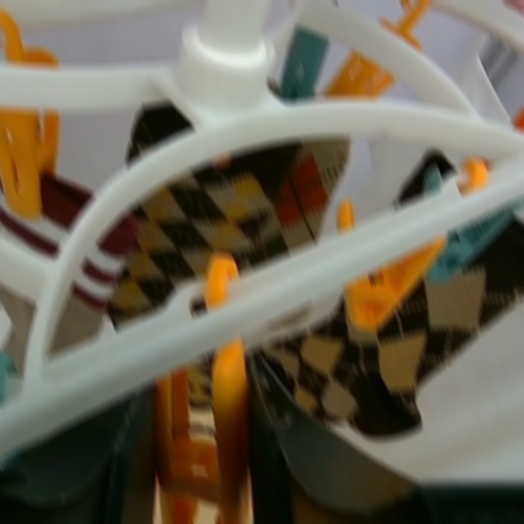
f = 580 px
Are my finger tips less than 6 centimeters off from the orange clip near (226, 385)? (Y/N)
Y

